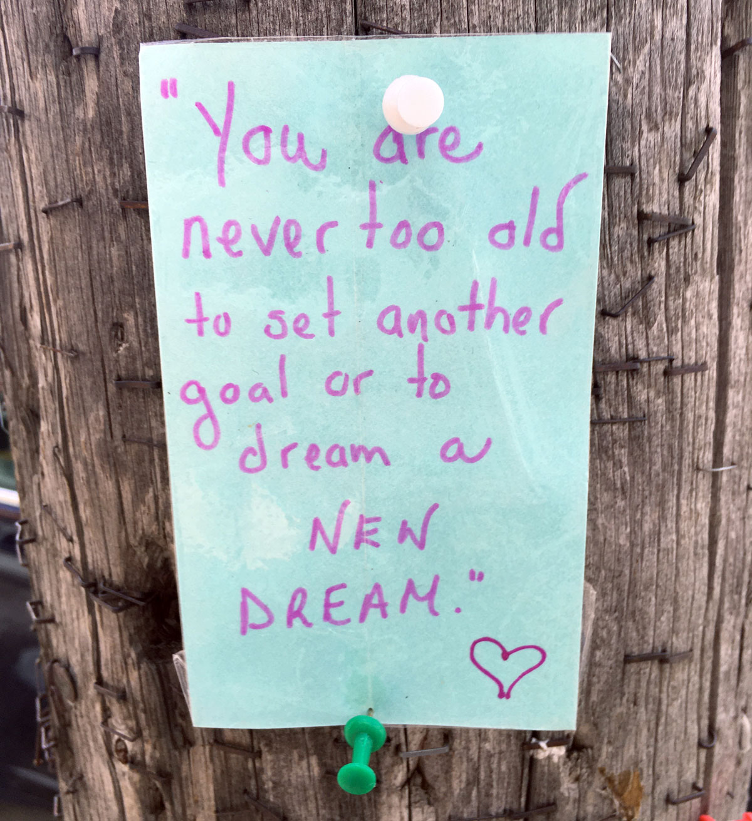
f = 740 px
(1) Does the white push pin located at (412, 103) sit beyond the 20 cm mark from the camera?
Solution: no
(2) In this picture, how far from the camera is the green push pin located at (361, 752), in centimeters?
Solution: Looks like 14.7 cm.
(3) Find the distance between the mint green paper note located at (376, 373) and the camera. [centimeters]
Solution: Depth: 14.7 cm.
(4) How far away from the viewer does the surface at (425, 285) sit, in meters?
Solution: The depth is 0.143 m.
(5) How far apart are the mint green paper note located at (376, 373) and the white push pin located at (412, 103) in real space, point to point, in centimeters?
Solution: It comes to 5.0 cm.
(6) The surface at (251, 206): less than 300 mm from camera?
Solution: yes
